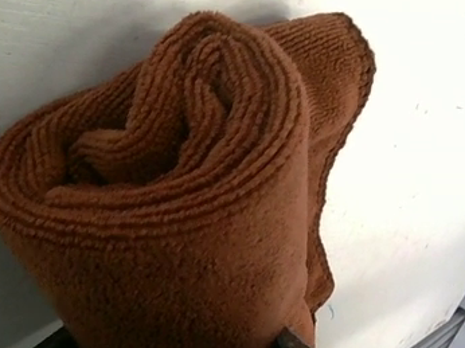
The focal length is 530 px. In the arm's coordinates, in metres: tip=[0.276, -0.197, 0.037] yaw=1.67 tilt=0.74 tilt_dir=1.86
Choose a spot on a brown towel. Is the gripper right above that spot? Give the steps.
Brown towel: at (168, 184)
Spot straight below the gripper: (115, 274)
Error right in the picture ≈ -0.013 m (measured parallel to the ground, though from here the point appears right of the landing spot)
Error up in the picture ≈ 0.064 m
Picture right, in the arm's axes = (cos(yaw), sin(yaw)) = (cos(1.67), sin(1.67)) = (-0.099, 0.995)
Picture up, in the arm's axes = (-sin(yaw), cos(yaw)) = (-0.995, -0.099)
Move = error right · picture right + error up · picture up = -0.013 · (-0.099, 0.995) + 0.064 · (-0.995, -0.099) = (-0.062, -0.019) m
Target = tip + move = (0.276, -0.197) + (-0.062, -0.019) = (0.214, -0.216) m
Length of the move = √((-0.062)² + (-0.019)²) = 0.065 m
Lined up (within 0.02 m)? 0.065 ≥ 0.02, so no
